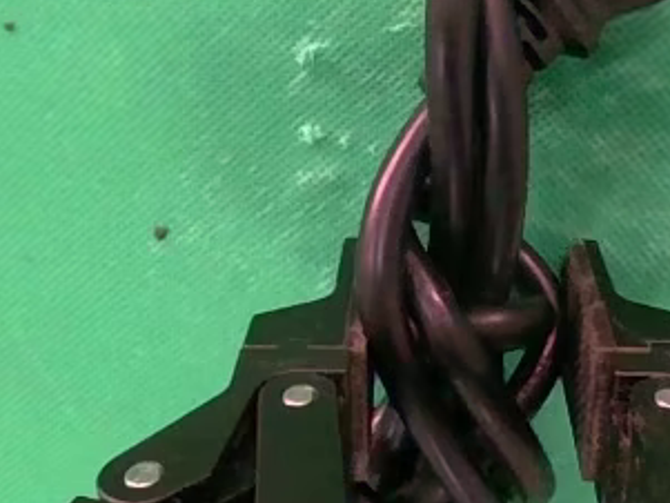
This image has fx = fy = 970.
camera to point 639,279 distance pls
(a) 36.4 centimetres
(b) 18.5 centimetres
b
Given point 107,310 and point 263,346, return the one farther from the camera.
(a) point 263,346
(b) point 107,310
b
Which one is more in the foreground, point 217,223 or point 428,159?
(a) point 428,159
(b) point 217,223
a
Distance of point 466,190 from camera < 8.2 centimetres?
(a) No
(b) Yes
a
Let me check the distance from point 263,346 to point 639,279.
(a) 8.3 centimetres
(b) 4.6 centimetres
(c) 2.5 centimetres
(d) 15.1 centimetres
a
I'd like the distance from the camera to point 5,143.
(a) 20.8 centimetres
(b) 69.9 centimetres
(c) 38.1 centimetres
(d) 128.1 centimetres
a
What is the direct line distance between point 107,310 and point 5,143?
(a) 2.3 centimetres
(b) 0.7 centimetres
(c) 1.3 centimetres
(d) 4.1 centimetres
d
